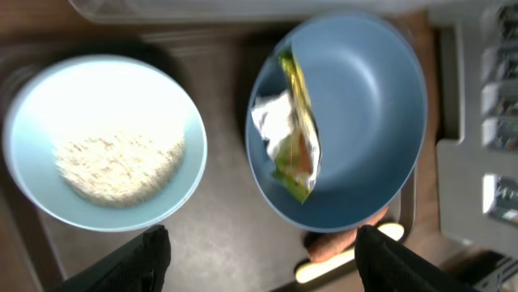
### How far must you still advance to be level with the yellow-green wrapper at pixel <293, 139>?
Estimated 5.9 in.

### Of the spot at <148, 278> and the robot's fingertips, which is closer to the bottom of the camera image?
The spot at <148, 278> is nearer the bottom of the camera image than the robot's fingertips.

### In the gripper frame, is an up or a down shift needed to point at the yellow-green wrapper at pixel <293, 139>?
Move down.

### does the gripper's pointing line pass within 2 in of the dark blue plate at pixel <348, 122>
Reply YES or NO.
NO.

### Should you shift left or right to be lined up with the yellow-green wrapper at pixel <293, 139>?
From what I can see, right.

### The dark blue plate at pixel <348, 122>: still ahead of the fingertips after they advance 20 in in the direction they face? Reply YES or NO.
NO.

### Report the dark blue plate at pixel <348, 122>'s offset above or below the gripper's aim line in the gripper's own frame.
Shift 1.4 in down.

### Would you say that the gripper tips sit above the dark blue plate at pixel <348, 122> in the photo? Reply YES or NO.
NO.

